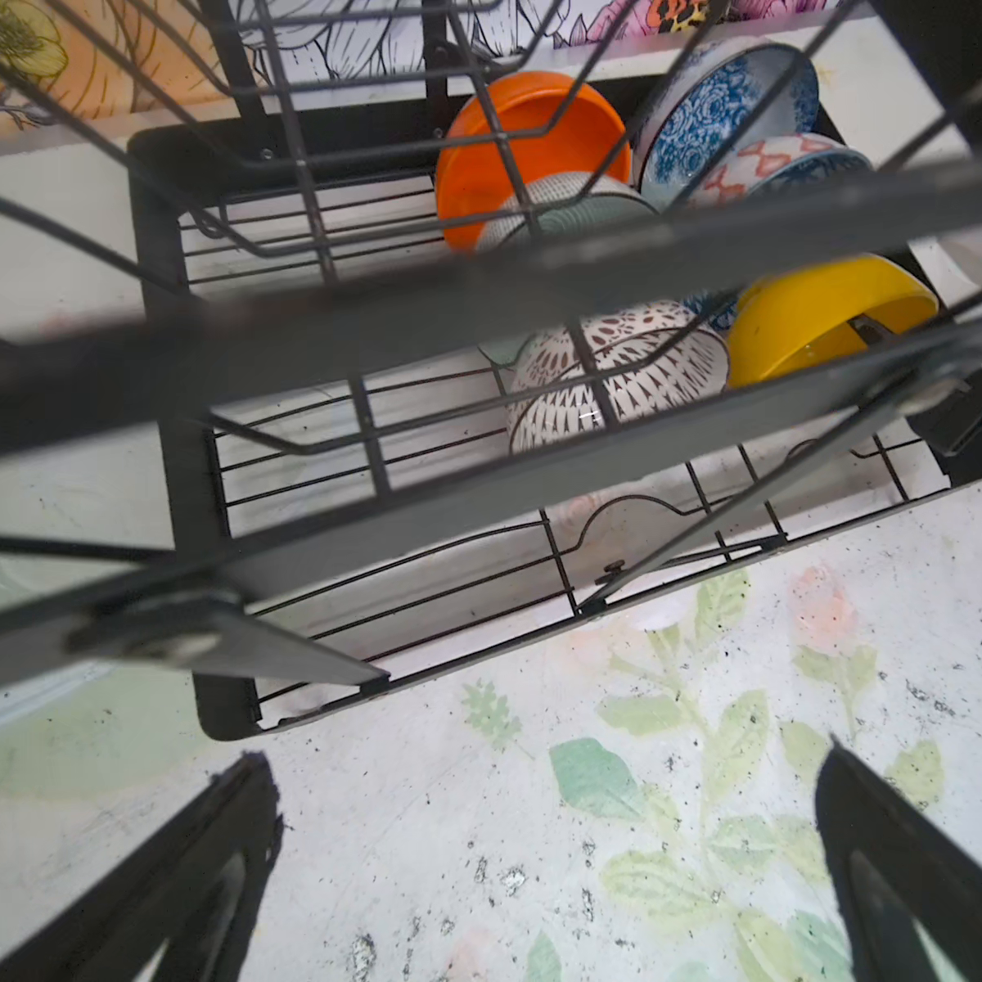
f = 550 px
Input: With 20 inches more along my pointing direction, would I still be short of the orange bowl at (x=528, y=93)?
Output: Nope
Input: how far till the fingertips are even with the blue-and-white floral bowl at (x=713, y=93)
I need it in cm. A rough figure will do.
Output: Approximately 30 centimetres
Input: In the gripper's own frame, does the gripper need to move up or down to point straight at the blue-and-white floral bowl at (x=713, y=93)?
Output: Up
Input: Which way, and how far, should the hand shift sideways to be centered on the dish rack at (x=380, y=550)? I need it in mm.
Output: 22 millimetres to the left
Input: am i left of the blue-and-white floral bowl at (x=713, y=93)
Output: Yep
